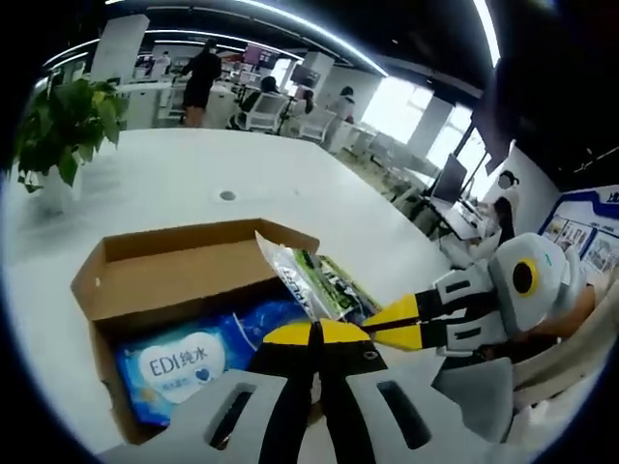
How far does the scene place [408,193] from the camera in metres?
2.284

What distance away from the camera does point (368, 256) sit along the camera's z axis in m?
0.507

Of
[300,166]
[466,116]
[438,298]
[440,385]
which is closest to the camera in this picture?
[438,298]

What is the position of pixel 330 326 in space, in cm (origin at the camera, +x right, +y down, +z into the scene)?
(0.7, 5.1, 10.0)

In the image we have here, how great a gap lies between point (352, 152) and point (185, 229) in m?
4.996

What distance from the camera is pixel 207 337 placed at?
18.4cm

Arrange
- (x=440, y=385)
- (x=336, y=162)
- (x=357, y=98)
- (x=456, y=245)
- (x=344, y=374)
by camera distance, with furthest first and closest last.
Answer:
(x=357, y=98), (x=456, y=245), (x=336, y=162), (x=440, y=385), (x=344, y=374)

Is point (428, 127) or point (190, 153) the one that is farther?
point (428, 127)

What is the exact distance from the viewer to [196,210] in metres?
0.386

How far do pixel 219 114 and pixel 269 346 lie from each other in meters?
3.126

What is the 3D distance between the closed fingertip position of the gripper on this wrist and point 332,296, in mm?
45

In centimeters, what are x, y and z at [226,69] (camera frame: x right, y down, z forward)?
(-219.5, -392.1, 344.0)

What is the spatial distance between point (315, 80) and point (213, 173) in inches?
147.27

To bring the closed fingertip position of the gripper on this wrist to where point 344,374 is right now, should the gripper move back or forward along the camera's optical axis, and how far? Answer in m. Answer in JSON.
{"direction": "back", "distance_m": 0.067}

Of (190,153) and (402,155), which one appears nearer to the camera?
(190,153)

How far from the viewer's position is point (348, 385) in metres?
0.050

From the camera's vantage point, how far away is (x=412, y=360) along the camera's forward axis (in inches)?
11.86

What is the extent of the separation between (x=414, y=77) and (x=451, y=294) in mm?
5681

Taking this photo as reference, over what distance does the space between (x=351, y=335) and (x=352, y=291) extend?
10.2cm

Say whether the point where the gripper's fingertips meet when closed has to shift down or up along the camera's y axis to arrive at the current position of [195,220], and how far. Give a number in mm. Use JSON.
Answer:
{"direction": "up", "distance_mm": 70}

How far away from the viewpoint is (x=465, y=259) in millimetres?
1342

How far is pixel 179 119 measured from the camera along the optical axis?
2.037 m

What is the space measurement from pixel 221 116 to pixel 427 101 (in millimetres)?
4646

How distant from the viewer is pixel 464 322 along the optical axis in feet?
0.398

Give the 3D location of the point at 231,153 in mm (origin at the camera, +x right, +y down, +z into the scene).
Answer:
(-311, -281, 661)

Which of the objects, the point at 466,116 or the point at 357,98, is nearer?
the point at 466,116

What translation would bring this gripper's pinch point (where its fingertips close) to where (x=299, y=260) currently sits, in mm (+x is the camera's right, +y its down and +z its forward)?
(-13, -23, 58)
